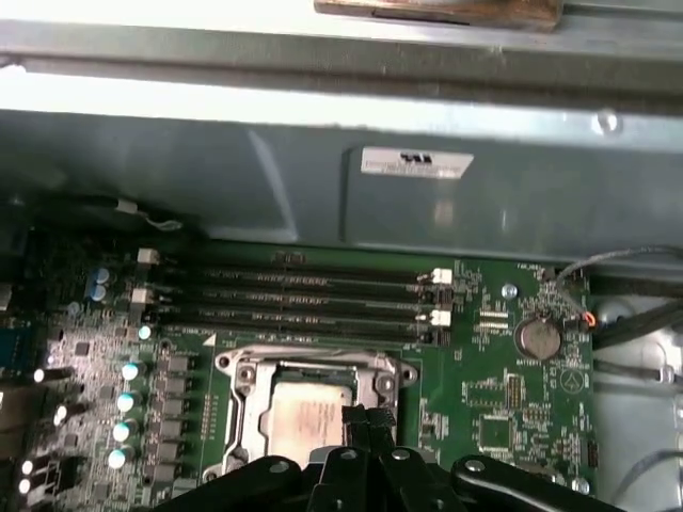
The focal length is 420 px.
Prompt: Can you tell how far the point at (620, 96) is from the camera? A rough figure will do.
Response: Depth: 8 cm.

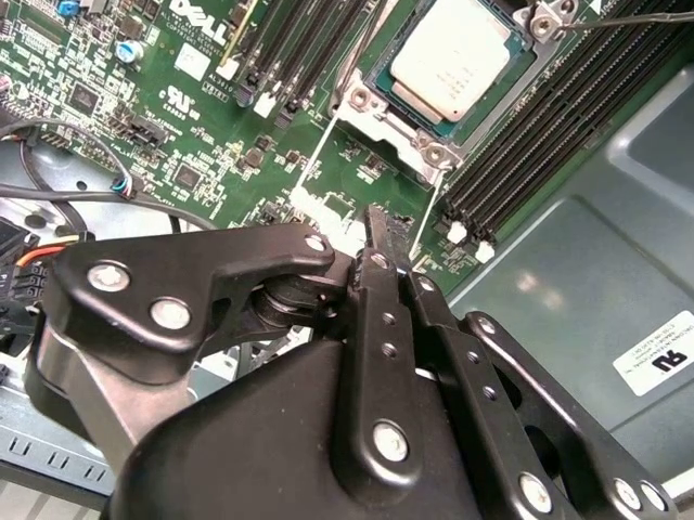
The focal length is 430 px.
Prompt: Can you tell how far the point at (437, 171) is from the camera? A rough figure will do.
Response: Depth: 21 cm.

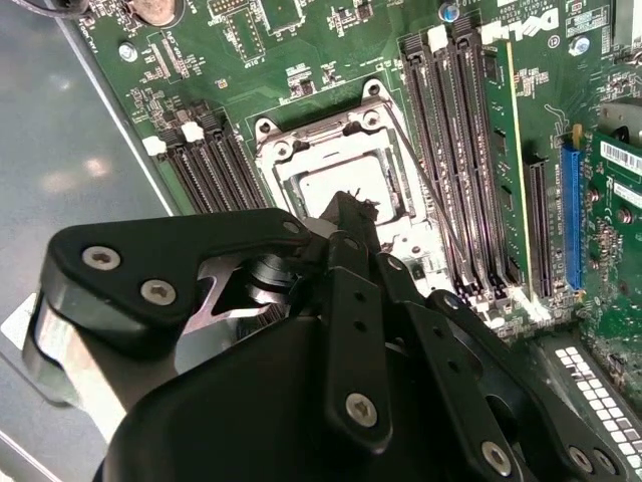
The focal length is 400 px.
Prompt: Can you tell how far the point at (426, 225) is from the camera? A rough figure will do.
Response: Depth: 22 cm.

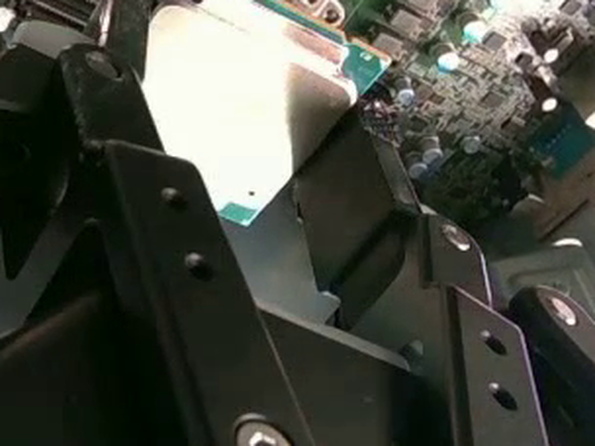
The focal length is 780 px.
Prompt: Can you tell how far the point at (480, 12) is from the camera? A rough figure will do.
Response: Depth: 28 cm.

